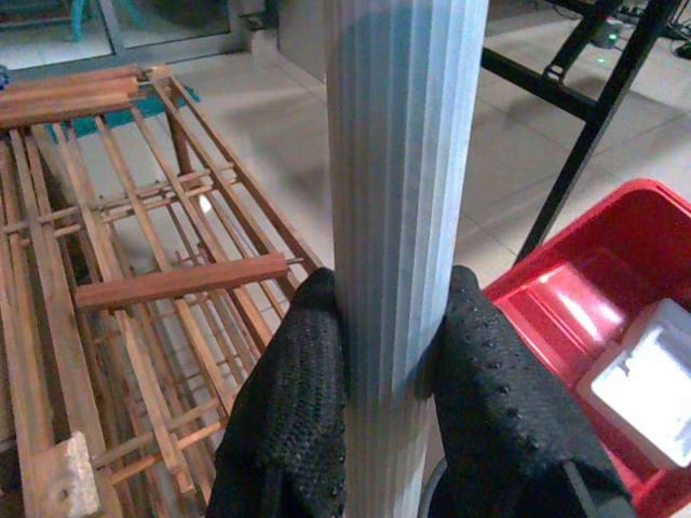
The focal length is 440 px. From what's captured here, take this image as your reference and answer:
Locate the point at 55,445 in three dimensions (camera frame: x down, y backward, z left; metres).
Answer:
(0.123, -0.284, 0.189)

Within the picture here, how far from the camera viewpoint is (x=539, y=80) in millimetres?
700

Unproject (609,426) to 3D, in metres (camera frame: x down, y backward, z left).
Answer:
(0.190, -0.484, -0.292)

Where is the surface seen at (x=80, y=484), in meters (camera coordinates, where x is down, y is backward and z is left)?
(0.138, -0.264, 0.161)

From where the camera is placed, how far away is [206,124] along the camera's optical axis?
57.1cm

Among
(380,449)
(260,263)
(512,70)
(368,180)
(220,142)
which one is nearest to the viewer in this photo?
(368,180)

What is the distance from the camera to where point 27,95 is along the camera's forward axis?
22.31 inches

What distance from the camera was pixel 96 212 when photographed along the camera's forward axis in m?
0.467

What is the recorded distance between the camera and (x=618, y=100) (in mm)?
612

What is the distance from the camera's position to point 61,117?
566 mm

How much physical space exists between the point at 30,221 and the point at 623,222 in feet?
2.153

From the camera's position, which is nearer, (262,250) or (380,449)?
(380,449)

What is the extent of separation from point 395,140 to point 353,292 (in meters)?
0.027

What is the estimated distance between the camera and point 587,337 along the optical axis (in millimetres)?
531

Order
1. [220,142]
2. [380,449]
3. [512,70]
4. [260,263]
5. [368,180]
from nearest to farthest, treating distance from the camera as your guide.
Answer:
[368,180] → [380,449] → [260,263] → [220,142] → [512,70]

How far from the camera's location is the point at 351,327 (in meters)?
0.080

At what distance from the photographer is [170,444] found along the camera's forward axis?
28.3 centimetres

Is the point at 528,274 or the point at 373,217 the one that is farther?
the point at 528,274

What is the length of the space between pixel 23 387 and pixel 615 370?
0.558 metres

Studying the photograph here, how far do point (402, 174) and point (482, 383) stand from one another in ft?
0.106

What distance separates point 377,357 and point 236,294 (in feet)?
1.103

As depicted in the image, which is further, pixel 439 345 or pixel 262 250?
pixel 262 250

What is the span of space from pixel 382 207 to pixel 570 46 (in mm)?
738
